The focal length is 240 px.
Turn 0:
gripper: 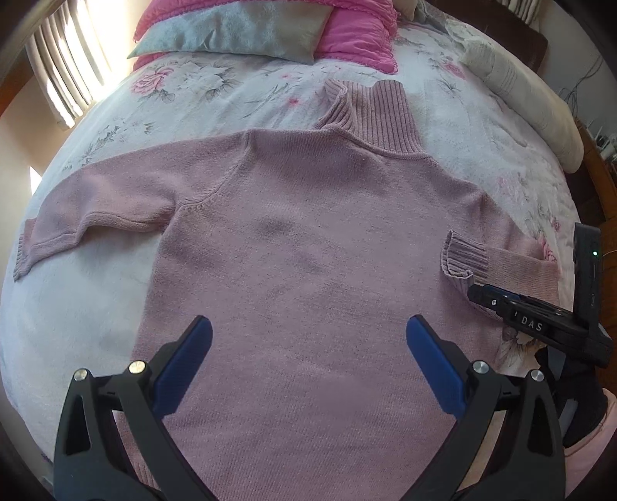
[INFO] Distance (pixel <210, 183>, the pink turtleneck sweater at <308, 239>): 6 in
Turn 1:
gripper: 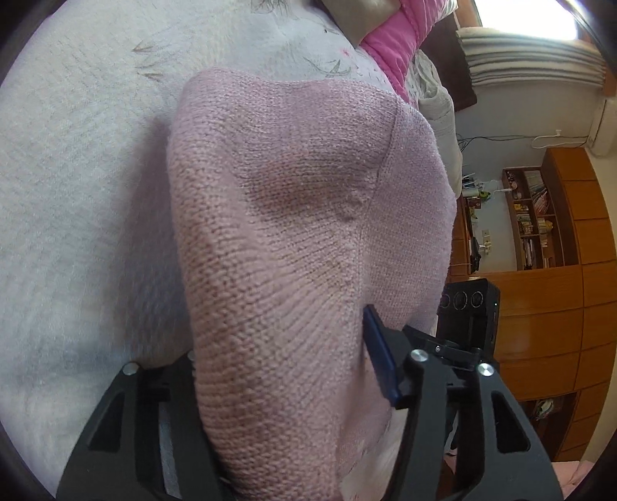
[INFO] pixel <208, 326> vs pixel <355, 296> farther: Pixel <355, 296>
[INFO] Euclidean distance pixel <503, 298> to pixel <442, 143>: 59 in
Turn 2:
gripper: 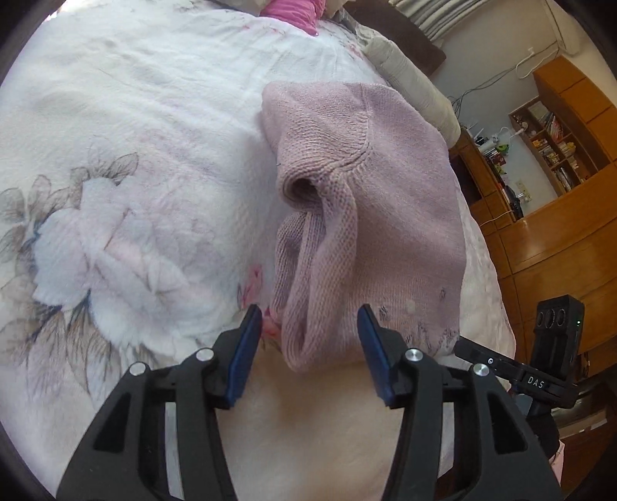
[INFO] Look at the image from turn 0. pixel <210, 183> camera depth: 11 in
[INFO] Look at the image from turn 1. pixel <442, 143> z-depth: 31 in
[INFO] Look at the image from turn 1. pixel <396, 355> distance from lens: 3 in
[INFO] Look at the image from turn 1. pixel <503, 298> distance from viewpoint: 58 in
